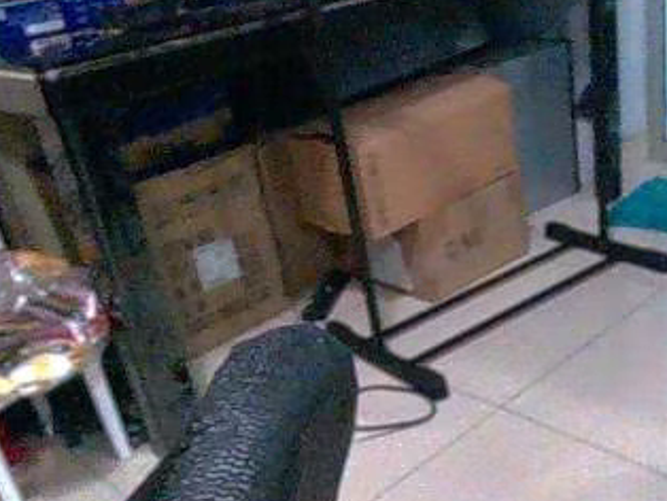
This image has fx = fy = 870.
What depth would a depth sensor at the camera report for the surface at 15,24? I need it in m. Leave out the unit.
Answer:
1.62
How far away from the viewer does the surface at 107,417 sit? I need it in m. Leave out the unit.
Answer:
1.55
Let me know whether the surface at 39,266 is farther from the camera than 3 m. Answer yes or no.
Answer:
No.
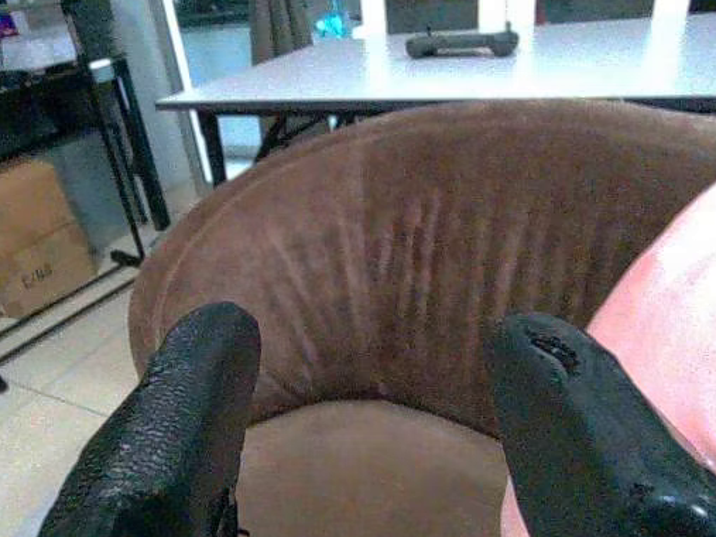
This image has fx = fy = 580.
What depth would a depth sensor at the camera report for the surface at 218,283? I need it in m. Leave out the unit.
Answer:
0.70
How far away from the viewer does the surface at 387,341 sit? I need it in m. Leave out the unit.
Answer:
0.74
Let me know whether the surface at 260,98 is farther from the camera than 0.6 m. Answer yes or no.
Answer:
Yes.
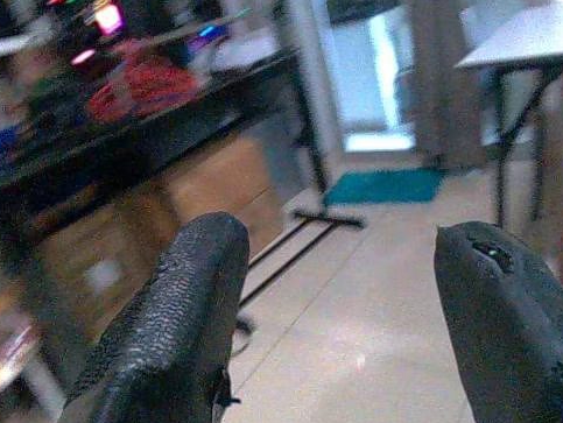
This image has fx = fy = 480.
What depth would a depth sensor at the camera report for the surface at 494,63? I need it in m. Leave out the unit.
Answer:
0.90
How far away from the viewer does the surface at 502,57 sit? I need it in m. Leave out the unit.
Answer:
0.90
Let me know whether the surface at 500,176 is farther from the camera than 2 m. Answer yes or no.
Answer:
No.
